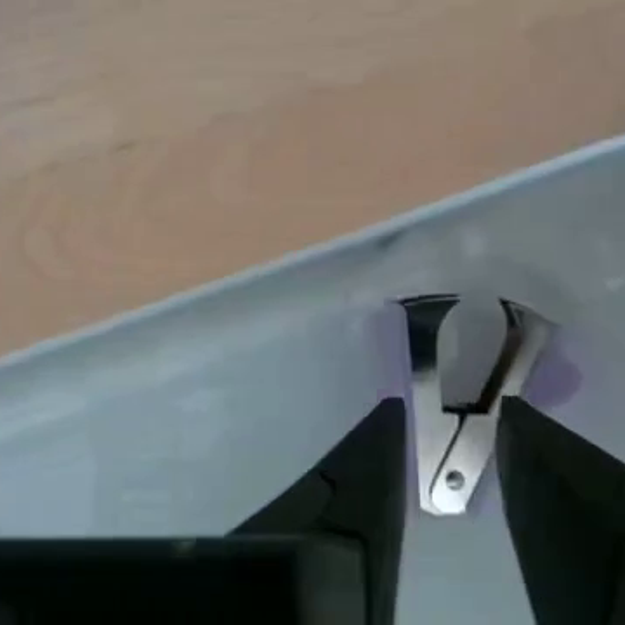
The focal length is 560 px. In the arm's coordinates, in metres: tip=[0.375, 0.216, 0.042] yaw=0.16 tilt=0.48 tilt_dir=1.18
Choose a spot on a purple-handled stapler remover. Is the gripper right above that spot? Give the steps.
Purple-handled stapler remover: pixel (464, 391)
Going straight down, the gripper lands at: (393, 398)
Offset right in the picture ≈ 0.019 m
Offset up in the picture ≈ 0.002 m
Picture right, in the arm's axes = (cos(yaw), sin(yaw)) = (cos(0.16), sin(0.16)) = (0.987, 0.159)
Picture up, in the arm's axes = (-sin(yaw), cos(yaw)) = (-0.159, 0.987)
Move = offset right * picture right + offset up * picture up = 0.019 * (0.987, 0.159) + 0.002 * (-0.159, 0.987) = (0.018, 0.005) m
Goal = tip + move = (0.375, 0.216) + (0.018, 0.005) = (0.393, 0.221) m
Length of the move = sqrt(0.018^2 + 0.005^2) = 0.019 m
Lined up (within 0.02 m)? 0.019 < 0.02, so yes
